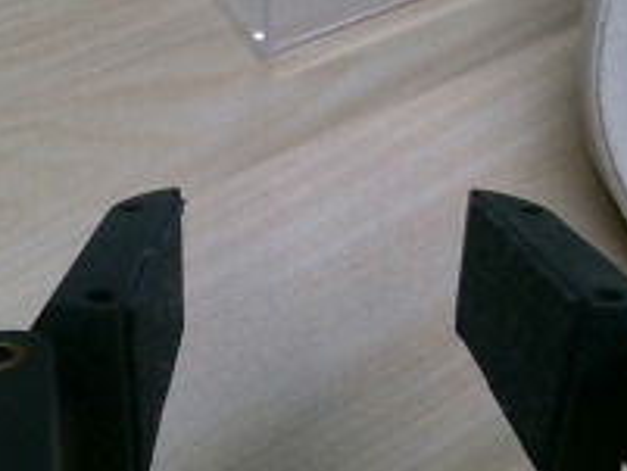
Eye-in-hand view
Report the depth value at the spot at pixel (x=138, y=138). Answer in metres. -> about 0.172 metres
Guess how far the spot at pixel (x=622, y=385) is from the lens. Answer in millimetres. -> about 80 millimetres
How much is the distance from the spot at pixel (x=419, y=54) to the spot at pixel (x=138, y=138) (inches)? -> about 3.3 inches
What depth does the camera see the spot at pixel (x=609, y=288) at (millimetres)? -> about 79 millimetres
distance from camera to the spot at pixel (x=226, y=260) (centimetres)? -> about 15.5 centimetres
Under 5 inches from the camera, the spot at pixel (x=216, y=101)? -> no
